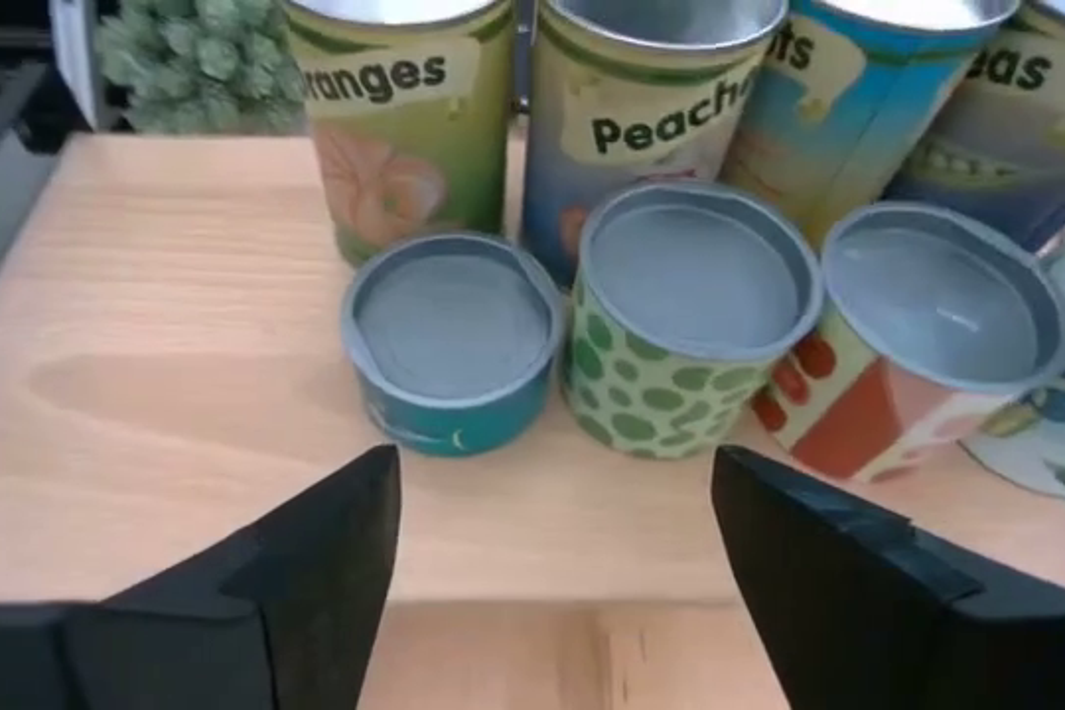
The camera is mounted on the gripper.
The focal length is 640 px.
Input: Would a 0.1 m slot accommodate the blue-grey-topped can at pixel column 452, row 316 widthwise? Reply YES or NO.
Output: YES.
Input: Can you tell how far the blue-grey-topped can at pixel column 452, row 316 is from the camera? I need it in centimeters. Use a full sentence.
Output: The depth of the blue-grey-topped can at pixel column 452, row 316 is 19 cm.
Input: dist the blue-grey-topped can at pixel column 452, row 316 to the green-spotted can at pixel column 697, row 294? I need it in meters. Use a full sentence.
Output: As the crow flies, the blue-grey-topped can at pixel column 452, row 316 to the green-spotted can at pixel column 697, row 294 is 0.07 m.
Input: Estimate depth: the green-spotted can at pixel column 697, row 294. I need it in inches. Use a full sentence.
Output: The distance between the lens and the green-spotted can at pixel column 697, row 294 is 7 in.
